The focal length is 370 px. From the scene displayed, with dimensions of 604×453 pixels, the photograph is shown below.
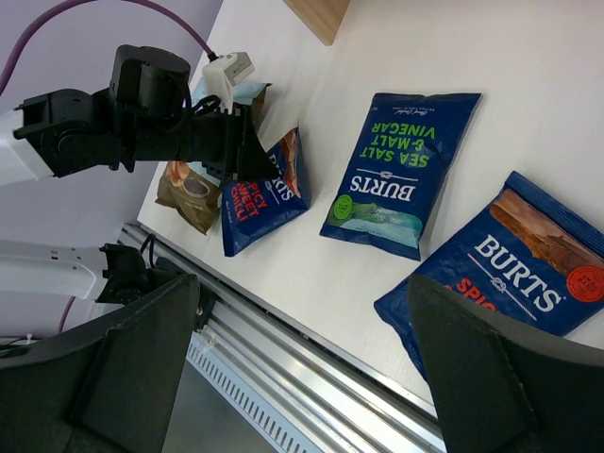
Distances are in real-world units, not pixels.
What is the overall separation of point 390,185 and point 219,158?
216mm

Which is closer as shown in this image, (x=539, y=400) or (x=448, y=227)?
(x=539, y=400)

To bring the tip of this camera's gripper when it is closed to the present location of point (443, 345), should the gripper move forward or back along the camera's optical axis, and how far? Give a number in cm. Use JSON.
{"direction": "back", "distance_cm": 3.9}

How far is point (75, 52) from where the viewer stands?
70.1 cm

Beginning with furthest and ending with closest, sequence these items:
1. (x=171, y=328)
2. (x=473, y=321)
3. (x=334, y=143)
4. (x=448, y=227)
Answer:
1. (x=334, y=143)
2. (x=448, y=227)
3. (x=171, y=328)
4. (x=473, y=321)

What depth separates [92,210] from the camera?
802 mm

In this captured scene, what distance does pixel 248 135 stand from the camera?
0.47 m

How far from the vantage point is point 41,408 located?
61mm

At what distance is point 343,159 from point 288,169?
8.1 centimetres

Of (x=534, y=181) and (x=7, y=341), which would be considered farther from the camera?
(x=7, y=341)

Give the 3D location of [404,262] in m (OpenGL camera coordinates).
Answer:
(0.109, -0.036, -0.409)

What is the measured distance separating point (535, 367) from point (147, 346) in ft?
0.30

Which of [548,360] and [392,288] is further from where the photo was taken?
[392,288]

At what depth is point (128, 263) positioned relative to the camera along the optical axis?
0.55 m

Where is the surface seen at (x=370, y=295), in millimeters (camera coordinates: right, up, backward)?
(74, -75, -425)

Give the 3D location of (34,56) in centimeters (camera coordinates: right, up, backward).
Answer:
(-49.1, 31.6, -66.1)

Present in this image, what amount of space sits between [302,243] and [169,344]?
394 millimetres

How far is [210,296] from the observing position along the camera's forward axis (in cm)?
59.1

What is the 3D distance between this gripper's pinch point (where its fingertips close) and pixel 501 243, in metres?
0.25

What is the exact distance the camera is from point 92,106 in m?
0.36

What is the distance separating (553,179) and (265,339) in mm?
385

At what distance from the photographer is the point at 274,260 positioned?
534mm

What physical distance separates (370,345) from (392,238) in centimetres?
12.4

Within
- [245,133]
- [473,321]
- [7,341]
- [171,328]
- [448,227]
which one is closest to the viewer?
[473,321]

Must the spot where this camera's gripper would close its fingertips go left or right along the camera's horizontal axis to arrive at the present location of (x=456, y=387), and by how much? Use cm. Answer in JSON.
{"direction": "right", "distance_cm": 4.3}

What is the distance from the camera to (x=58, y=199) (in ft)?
2.46

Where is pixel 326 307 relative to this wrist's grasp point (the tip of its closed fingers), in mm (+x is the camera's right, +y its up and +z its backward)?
(27, -76, -310)
